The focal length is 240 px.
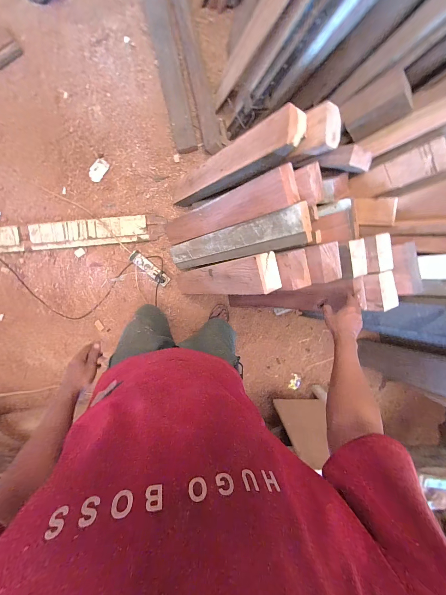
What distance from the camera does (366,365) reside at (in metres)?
1.400

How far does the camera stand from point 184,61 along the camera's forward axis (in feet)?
4.332

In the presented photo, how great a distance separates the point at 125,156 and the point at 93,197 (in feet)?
1.004

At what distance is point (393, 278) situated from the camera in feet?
2.342

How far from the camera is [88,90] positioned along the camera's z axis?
4.656 ft

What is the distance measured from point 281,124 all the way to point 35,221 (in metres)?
1.435

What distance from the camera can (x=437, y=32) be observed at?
2.240 ft

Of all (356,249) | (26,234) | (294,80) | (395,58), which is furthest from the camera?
(26,234)

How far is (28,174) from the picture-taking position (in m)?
1.454

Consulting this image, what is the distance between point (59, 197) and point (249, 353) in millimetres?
1470

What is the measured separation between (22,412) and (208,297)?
137.6cm

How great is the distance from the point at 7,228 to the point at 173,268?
98.1 cm

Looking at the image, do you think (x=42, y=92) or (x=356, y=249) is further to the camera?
(x=42, y=92)

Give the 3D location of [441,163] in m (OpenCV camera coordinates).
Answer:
(0.595, -0.364, 0.658)

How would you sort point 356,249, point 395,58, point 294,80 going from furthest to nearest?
point 294,80
point 395,58
point 356,249

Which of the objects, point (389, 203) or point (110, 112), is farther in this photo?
point (110, 112)

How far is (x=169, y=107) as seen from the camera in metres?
1.377

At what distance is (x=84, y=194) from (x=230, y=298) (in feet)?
3.483

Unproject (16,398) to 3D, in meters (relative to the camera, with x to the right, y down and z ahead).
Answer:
(-1.289, 0.633, 1.505)

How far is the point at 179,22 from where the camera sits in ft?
4.336

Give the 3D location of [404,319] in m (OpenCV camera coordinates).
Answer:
(0.597, 0.074, 0.794)

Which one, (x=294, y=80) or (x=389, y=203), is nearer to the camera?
(x=389, y=203)

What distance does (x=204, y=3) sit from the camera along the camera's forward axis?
4.415ft
